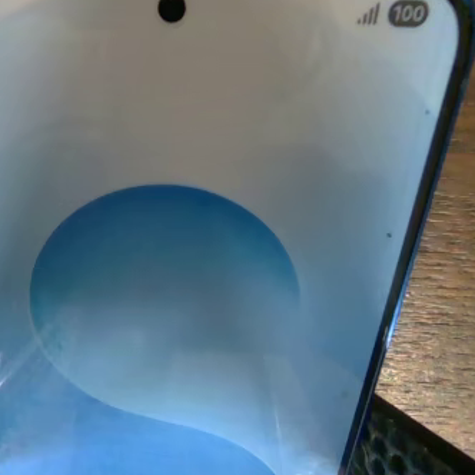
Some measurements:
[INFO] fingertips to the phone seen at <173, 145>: 0.058 m.
